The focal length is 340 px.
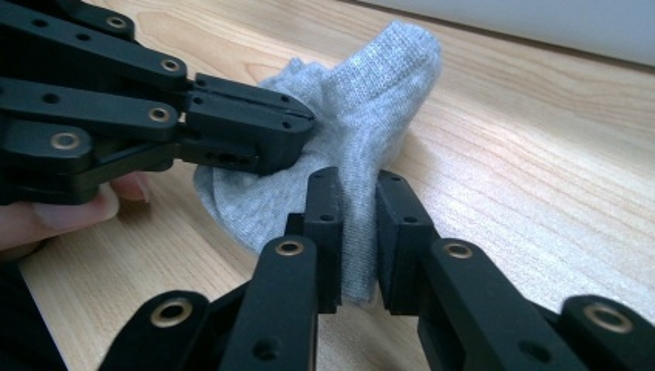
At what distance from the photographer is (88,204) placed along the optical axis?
3.63 inches

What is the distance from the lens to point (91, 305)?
12.4 cm

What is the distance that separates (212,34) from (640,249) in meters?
0.227

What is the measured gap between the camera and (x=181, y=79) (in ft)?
0.337

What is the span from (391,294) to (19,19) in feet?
0.390

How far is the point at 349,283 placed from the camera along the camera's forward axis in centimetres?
8.1

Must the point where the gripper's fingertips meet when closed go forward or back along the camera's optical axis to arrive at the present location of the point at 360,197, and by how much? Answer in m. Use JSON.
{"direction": "back", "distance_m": 0.027}

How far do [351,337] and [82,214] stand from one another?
0.276 feet

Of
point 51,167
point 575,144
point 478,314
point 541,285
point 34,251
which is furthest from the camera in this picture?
point 34,251

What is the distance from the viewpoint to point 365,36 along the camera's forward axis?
175 millimetres

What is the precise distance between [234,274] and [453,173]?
87 mm

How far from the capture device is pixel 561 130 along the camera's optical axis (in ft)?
0.399

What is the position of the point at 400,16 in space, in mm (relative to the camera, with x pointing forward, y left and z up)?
(177, -39, 89)

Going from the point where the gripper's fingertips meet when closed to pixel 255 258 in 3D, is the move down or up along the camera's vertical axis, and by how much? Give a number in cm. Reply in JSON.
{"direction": "down", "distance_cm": 2.0}

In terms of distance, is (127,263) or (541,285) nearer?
(541,285)

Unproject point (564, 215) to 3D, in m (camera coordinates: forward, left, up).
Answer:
(0.106, -0.075, -0.010)

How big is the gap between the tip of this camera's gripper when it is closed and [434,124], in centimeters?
5.2

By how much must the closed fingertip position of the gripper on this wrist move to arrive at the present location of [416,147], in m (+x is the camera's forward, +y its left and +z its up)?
(0.019, -0.026, 0.021)

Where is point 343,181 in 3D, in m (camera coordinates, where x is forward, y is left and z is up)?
(0.088, -0.004, 0.001)

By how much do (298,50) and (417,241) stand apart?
0.144m

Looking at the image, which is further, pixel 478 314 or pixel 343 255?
pixel 343 255

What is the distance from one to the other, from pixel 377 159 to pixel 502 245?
51 millimetres

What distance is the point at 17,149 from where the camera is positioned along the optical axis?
0.071m

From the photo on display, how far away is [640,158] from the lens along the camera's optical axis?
4.34 inches

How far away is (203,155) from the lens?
103 millimetres

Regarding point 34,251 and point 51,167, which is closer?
point 51,167

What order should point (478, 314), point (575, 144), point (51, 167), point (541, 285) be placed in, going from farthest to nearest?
point (575, 144) → point (541, 285) → point (51, 167) → point (478, 314)
